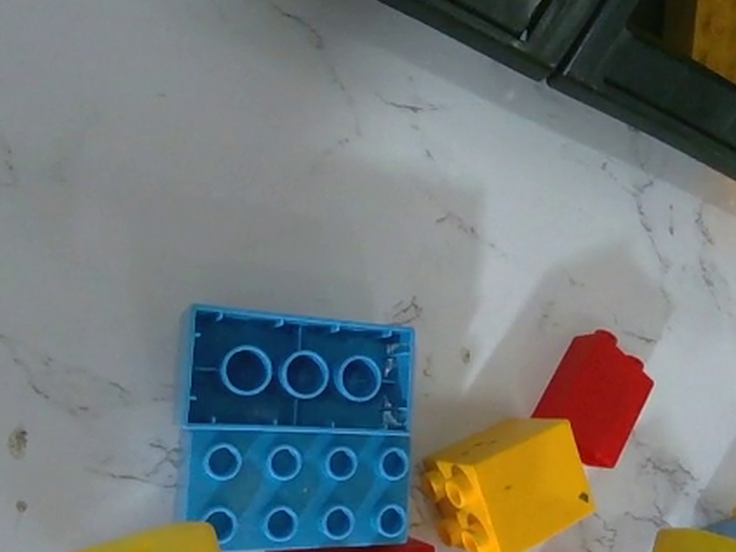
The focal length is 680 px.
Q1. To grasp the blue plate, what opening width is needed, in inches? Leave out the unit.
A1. 1.2

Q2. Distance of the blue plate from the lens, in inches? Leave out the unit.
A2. 7.4

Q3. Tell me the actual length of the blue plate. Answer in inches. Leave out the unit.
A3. 2.5

